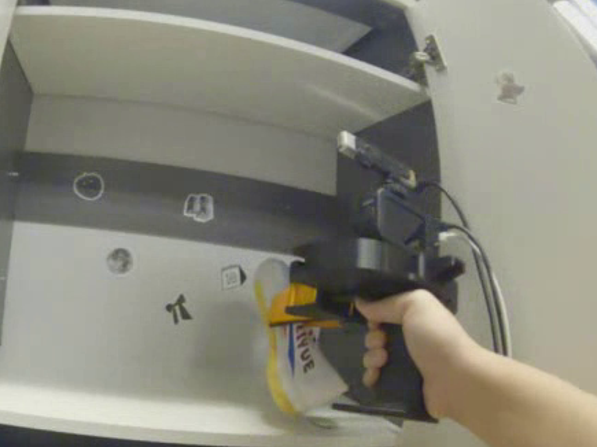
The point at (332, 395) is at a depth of 42.0 centimeters.
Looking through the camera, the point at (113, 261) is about 61.2 centimeters away.
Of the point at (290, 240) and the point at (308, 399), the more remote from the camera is the point at (290, 240).
